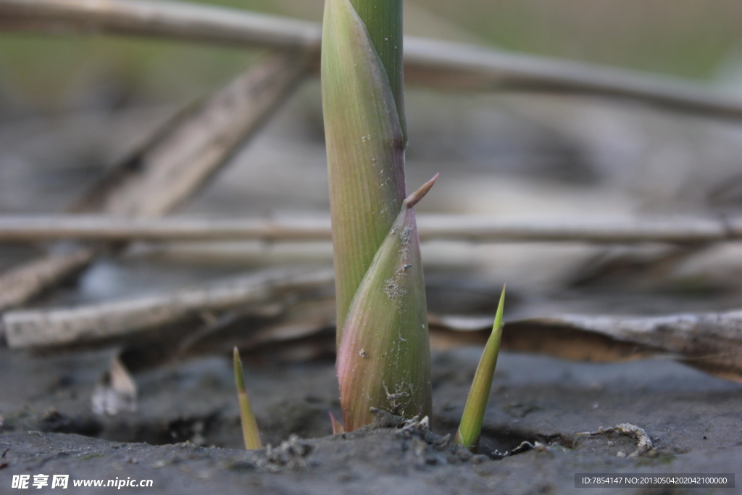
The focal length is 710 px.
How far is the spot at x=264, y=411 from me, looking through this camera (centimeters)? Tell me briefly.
Close to 15 centimeters.
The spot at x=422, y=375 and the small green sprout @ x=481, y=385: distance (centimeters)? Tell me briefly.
Straight line: 1 centimeter.
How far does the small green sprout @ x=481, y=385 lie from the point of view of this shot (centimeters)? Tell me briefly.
11 centimeters.
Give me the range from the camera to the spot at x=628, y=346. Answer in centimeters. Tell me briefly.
About 15 centimeters from the camera.
